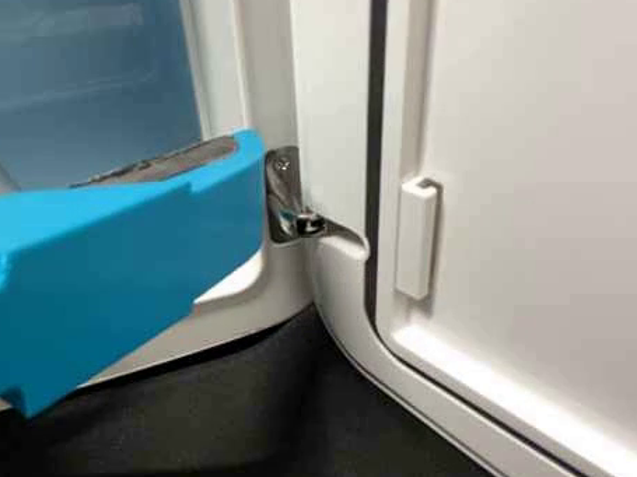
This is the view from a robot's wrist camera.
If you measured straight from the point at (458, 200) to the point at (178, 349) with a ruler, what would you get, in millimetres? 117
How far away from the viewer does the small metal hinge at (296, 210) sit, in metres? 0.187
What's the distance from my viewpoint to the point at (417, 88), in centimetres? 14.0
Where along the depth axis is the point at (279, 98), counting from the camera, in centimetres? 17.5
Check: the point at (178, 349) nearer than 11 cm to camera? No.
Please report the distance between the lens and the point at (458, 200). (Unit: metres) 0.148
